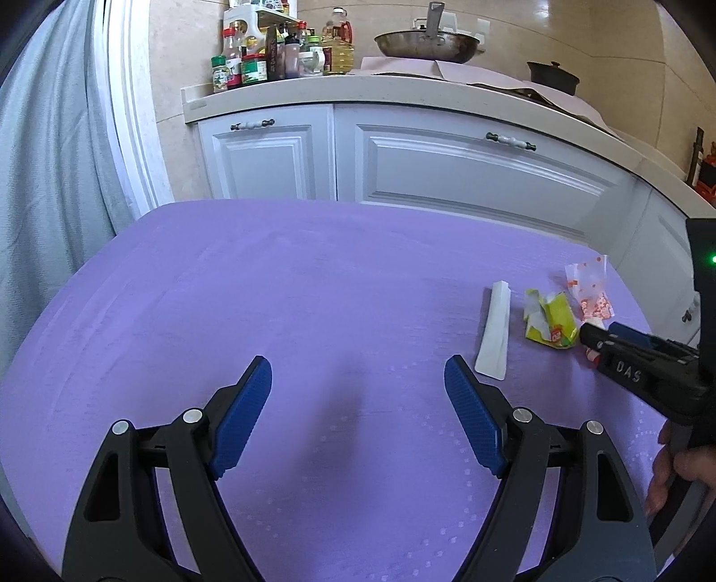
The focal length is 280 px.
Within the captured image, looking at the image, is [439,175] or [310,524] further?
[439,175]

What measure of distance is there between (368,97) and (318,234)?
37.7cm

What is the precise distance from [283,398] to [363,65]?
2.478 ft

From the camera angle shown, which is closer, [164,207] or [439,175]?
[164,207]

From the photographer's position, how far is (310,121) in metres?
0.525

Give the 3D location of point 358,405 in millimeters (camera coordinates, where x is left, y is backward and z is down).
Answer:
(1, -155, 70)

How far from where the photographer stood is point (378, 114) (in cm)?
50.0

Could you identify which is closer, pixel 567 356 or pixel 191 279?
pixel 567 356

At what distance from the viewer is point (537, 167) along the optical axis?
490mm

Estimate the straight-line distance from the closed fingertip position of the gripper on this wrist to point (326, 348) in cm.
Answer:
6.1

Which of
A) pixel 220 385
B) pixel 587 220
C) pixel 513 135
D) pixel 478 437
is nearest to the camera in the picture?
pixel 478 437

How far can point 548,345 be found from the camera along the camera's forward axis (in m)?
0.178

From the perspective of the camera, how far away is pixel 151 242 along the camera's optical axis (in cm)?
29.9

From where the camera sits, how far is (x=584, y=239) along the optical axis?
0.564 metres

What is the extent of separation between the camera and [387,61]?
1.756 ft

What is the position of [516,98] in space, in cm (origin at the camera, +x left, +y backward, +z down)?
(-31.4, -38.8, -38.2)

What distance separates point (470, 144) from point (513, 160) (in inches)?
4.30

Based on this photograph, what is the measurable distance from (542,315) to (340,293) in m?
0.166

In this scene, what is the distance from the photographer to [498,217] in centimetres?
60.3

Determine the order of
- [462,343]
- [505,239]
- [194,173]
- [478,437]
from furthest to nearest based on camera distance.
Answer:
[194,173] > [505,239] > [462,343] > [478,437]

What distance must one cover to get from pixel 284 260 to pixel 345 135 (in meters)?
0.429

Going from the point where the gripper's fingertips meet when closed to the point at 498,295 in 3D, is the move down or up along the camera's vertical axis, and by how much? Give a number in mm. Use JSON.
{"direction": "up", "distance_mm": 30}

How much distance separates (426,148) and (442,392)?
0.536 m

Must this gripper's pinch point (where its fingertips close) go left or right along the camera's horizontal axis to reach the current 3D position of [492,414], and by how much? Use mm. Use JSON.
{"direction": "right", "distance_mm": 42}

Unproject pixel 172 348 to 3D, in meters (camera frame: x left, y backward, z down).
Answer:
(0.148, -0.178, 0.047)

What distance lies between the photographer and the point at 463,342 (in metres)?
0.190

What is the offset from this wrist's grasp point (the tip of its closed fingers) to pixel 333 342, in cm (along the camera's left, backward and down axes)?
(1.8, -6.0, 0.2)
